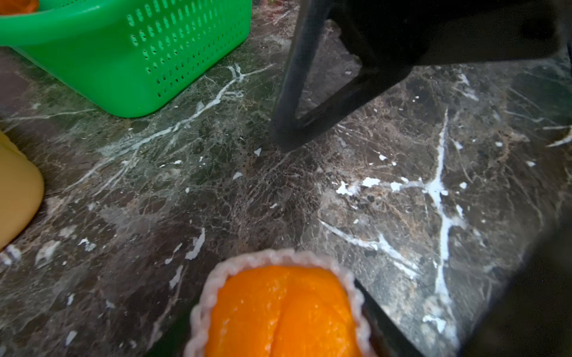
Query: Which is the closer one to the gripper tips, the orange seen at <283, 313> or the green basket seen at <128, 51>? Use a full sentence.
Result: Relative to the fingertips, the closer of the orange seen at <283, 313> and the green basket seen at <128, 51> is the orange.
